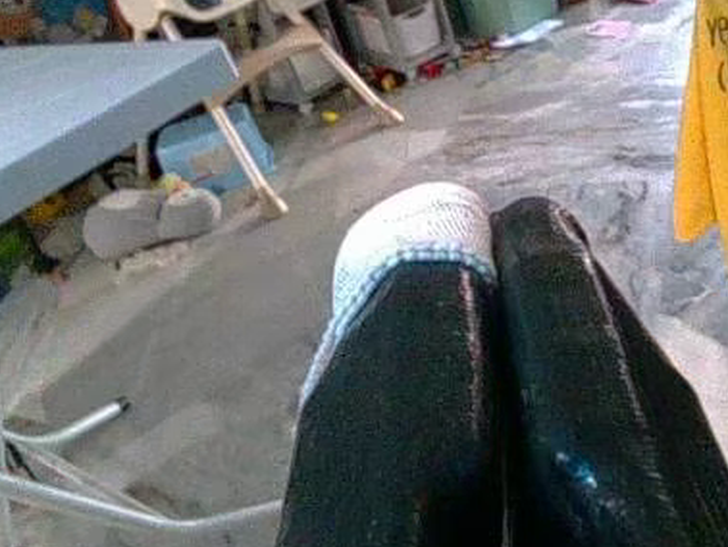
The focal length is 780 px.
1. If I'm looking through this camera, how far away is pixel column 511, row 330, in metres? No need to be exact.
That's 0.07 metres.
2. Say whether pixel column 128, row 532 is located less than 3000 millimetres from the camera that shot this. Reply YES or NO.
YES
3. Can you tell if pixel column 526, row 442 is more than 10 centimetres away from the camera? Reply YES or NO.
NO
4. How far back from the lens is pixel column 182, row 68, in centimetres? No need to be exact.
Around 84 centimetres.
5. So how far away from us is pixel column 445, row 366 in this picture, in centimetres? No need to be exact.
Pixel column 445, row 366 sits about 6 centimetres away.
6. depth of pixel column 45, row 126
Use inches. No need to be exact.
32 inches from the camera.
